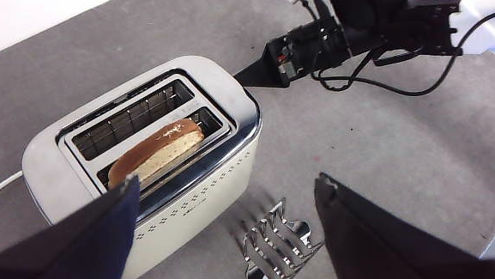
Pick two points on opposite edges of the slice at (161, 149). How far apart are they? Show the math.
Real size ~ 9.9 cm
Edge pixels: (110, 186), (197, 125)
Size in pixels = sqrt((197 - 110)**2 + (186 - 125)**2) = 106 px
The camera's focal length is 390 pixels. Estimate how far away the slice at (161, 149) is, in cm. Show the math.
Depth = focal length * real size / size in pixels = 390 * 9.9 / 106 = 36.4 cm
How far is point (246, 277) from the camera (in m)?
0.514
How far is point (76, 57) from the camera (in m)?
0.722
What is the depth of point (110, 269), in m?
0.105
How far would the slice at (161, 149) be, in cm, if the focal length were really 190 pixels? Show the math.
Depth = focal length * real size / size in pixels = 190 * 9.9 / 106 = 17.7 cm
